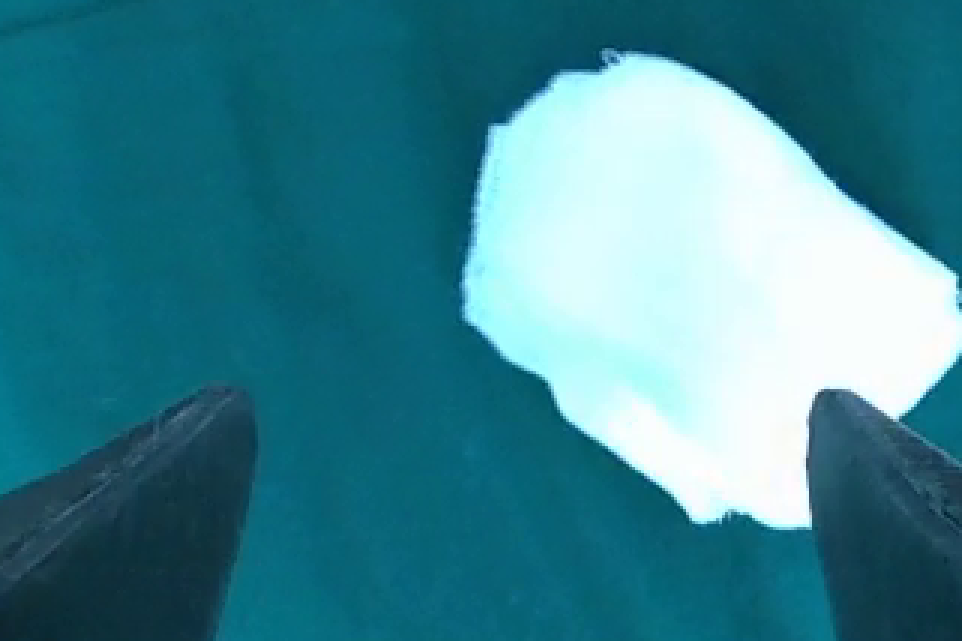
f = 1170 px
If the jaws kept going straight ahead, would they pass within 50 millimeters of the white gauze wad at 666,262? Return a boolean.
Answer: true
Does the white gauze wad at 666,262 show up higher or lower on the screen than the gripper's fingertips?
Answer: higher
